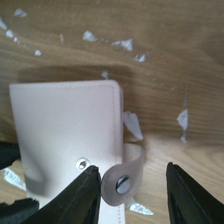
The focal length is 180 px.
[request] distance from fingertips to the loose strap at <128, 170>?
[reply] Approximately 0.2 in
